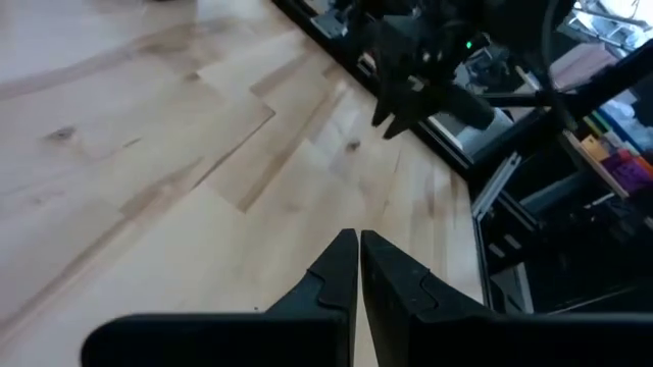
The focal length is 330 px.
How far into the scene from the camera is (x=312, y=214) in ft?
1.075

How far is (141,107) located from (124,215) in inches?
4.14

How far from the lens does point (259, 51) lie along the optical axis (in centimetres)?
45.3

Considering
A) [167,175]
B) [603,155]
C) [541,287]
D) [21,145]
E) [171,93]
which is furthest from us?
[541,287]

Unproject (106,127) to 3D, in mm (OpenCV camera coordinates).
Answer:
(-163, -43, 240)

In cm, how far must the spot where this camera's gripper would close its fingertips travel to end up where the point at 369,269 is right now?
2.3

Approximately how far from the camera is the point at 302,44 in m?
0.559

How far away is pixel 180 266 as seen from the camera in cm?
21.6

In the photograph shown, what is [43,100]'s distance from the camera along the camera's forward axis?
0.223 meters

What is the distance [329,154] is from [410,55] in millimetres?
151

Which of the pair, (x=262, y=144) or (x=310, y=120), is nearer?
(x=262, y=144)

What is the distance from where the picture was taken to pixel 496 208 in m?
0.694

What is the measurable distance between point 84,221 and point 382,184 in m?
0.338

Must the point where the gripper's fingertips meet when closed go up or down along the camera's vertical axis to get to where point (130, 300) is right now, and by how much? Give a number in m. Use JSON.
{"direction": "down", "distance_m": 0.046}

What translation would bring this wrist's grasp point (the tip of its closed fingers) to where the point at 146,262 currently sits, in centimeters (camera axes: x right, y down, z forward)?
(-12.4, 2.8, 9.5)

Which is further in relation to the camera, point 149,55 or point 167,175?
point 149,55

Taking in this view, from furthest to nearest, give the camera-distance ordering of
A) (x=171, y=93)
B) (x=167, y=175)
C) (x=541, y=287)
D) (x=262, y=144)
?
(x=541, y=287)
(x=262, y=144)
(x=171, y=93)
(x=167, y=175)

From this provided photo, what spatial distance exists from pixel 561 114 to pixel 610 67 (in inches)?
3.55

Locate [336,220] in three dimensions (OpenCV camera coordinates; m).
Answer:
(0.007, 0.035, 0.344)

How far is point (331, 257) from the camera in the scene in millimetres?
82

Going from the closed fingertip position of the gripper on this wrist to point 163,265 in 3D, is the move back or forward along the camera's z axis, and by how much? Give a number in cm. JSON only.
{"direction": "forward", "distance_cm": 10.0}

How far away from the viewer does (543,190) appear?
201.5cm

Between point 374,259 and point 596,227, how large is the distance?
787 mm

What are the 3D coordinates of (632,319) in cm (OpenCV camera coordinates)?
(3.2, 1.4, 3.5)

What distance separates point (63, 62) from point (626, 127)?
8.351 ft

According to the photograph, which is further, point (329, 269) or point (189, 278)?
point (189, 278)

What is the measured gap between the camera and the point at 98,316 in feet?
0.570
